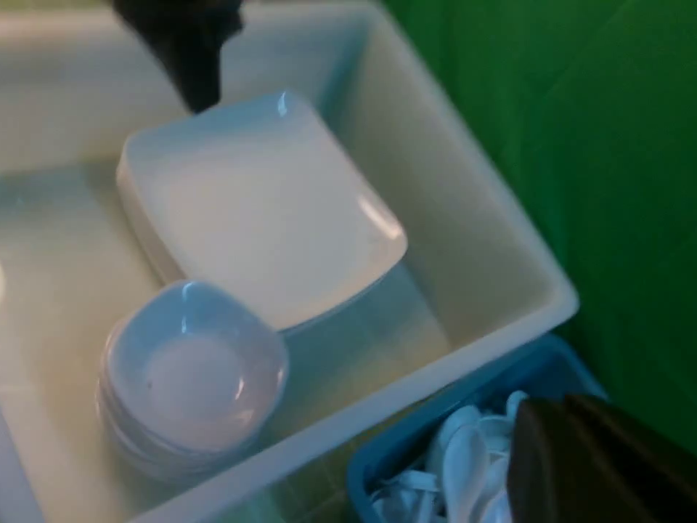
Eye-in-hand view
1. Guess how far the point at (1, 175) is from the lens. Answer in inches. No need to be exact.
24 in from the camera.
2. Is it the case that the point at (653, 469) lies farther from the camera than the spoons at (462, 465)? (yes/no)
no
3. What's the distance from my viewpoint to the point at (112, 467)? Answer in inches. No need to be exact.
Close to 21 in.
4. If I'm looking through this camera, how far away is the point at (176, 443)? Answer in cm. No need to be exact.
Estimated at 47 cm.
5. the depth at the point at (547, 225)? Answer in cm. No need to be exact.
Depth: 67 cm.
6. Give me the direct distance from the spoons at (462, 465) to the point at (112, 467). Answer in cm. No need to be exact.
Looks like 30 cm.
